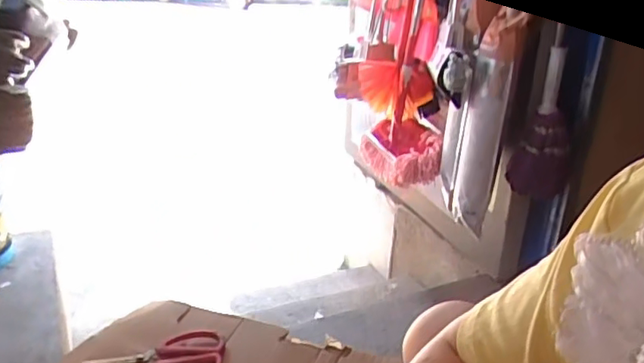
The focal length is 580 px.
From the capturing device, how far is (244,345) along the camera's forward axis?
0.636m

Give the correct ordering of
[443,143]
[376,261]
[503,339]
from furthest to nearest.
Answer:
[376,261]
[443,143]
[503,339]

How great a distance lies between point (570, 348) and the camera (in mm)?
314

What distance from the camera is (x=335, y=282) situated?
2.313 meters

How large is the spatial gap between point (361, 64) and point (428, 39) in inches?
9.76

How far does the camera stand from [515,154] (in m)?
1.373

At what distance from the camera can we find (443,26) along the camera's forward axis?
4.619 feet

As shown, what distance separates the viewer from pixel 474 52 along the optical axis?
54.98 inches

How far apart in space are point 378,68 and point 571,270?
1.411m

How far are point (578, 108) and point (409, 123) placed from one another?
1.580 feet

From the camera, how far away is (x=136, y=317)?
680mm

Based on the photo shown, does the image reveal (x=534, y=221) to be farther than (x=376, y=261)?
No

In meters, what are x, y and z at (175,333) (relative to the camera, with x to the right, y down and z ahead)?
(-0.165, 0.172, 0.660)

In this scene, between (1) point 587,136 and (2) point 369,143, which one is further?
(2) point 369,143

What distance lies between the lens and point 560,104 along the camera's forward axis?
1.298 metres

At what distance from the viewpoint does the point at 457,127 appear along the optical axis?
4.825 ft

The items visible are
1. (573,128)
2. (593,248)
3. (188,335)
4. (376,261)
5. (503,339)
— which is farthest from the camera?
(376,261)

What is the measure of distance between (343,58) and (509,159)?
1.856ft

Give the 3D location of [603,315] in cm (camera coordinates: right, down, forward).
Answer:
(14.3, 6.8, 29.8)

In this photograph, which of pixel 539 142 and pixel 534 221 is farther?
pixel 534 221

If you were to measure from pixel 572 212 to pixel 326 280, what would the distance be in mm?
1167

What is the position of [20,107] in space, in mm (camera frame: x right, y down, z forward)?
(-225, -55, 436)

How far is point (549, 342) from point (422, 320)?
0.351 m
